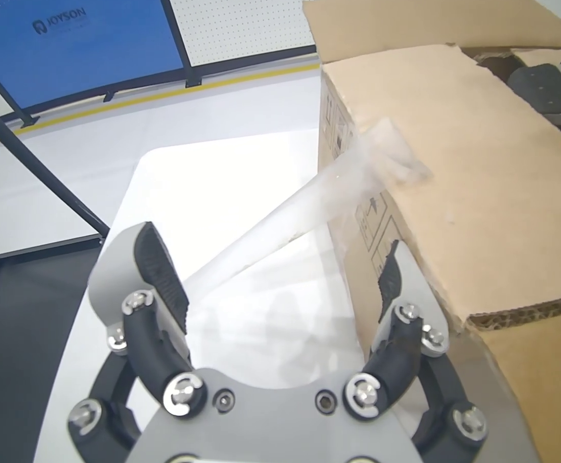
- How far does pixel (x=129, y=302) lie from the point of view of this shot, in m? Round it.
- 0.07 meters.
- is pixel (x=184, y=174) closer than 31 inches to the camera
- Yes.
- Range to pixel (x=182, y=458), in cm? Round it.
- 5 centimeters.
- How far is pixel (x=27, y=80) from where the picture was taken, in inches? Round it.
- 69 inches.
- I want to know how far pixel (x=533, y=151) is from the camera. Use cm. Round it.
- 13 centimeters.
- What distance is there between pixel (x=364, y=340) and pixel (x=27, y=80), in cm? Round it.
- 296 centimeters.
